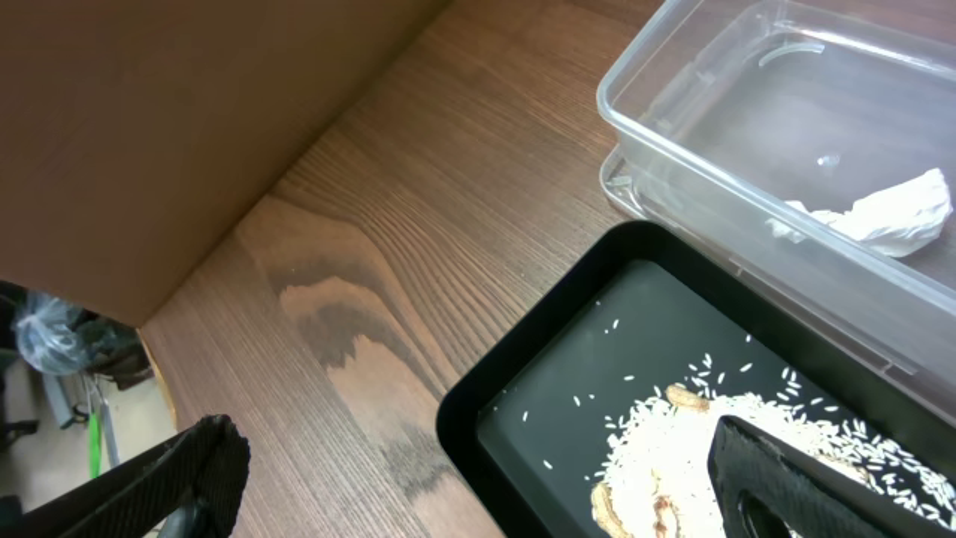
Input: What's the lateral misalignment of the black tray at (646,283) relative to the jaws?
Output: Approximately 11.0 cm right.
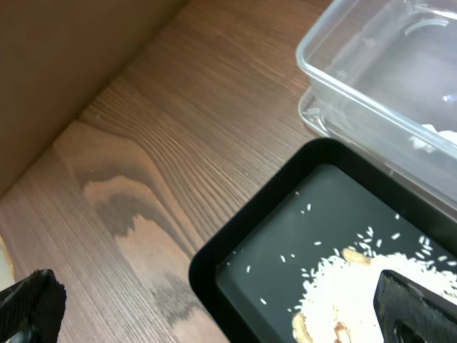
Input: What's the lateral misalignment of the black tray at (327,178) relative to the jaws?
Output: Approximately 10.6 cm right.
